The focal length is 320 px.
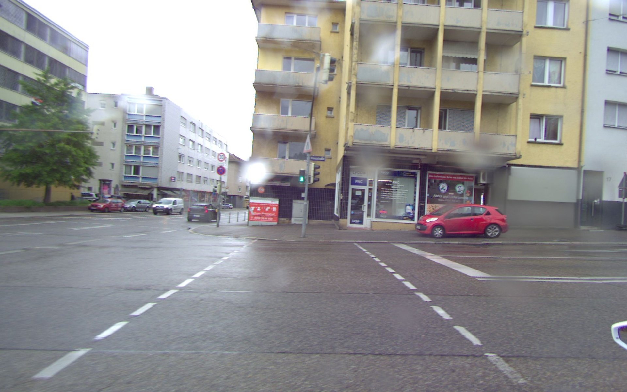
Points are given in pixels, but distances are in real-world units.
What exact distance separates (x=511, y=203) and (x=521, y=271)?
12293mm

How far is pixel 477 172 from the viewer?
17.0 metres

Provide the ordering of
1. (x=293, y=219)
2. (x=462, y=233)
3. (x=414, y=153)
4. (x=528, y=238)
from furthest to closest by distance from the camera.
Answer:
(x=293, y=219) > (x=414, y=153) > (x=462, y=233) > (x=528, y=238)

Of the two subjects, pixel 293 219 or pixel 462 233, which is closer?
pixel 462 233

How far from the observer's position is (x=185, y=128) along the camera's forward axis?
53.6 meters

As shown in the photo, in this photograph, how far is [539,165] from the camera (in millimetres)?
17507

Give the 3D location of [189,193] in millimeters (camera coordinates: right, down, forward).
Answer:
(-21106, -720, 53636)

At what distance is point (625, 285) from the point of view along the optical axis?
5.73m

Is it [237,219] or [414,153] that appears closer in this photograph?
[414,153]

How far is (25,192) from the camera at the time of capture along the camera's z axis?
32924mm

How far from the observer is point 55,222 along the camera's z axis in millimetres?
18542

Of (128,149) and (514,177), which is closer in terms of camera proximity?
(514,177)

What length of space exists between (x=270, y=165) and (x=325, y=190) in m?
4.33

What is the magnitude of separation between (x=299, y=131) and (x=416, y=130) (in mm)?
8733

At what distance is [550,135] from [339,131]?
11607 mm

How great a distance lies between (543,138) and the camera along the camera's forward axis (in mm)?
17535

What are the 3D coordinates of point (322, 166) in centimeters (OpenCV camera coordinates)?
(47, -222, 2307)

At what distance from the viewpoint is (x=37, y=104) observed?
3013 cm

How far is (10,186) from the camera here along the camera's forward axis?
3123 centimetres

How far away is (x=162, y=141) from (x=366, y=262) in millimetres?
38988

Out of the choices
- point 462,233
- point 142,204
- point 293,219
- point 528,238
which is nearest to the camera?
point 528,238

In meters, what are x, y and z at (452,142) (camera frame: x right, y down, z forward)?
(6.73, -2.63, 15.80)

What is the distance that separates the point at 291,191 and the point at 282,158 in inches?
99.6
